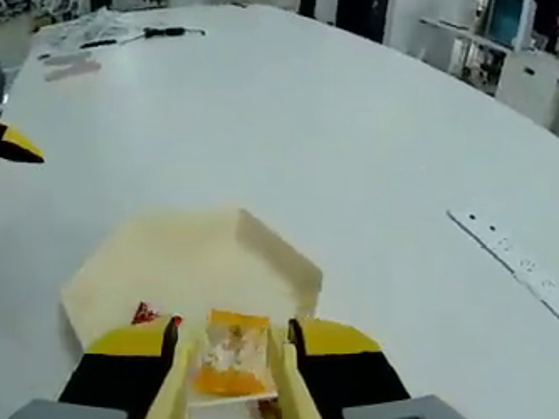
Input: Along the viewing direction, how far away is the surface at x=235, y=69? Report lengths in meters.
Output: Looks like 0.788 meters.
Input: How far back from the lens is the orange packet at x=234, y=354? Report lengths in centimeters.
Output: It's roughly 24.2 centimeters from the lens.
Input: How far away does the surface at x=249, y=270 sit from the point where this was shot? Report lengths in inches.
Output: Looks like 13.1 inches.
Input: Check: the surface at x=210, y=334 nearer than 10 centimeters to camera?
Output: Nope.
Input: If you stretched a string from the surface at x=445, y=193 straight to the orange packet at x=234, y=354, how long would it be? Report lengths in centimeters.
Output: About 38.0 centimeters, straight-line.
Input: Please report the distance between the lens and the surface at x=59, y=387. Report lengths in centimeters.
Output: 21.6 centimeters from the camera.
